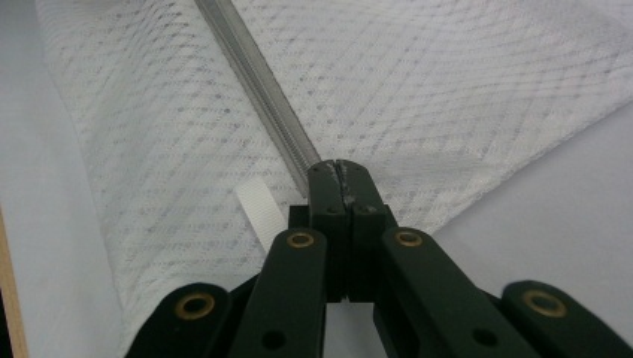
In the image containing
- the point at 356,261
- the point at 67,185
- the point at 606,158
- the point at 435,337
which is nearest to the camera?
the point at 435,337

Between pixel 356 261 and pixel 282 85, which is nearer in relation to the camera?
pixel 356 261

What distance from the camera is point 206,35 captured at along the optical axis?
14.6cm

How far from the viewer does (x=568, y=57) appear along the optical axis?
0.420ft

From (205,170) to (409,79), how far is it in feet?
0.295

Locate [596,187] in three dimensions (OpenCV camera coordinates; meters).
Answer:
(0.092, 0.003, 0.105)

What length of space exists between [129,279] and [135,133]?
5.4 cm

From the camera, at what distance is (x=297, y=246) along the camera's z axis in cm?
6.8

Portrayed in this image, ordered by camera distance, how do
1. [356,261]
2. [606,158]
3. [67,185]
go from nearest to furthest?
[356,261]
[606,158]
[67,185]

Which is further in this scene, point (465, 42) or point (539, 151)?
point (465, 42)

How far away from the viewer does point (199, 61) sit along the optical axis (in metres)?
0.134

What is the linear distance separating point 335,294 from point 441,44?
0.385ft

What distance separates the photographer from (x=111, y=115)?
130 millimetres

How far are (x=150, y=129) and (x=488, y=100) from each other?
12.8 centimetres

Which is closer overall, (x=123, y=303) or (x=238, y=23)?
(x=123, y=303)

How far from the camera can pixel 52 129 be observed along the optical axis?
0.495ft

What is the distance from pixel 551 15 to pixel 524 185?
0.083m

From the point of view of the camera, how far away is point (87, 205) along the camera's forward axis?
0.419 feet

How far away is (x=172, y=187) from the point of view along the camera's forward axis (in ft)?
0.335

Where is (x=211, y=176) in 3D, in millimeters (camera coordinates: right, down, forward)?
(-33, -1, 103)

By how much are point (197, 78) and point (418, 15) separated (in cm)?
10.2

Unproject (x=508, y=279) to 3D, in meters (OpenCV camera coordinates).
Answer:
(0.058, 0.030, 0.097)

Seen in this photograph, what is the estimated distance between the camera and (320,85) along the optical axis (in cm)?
12.6
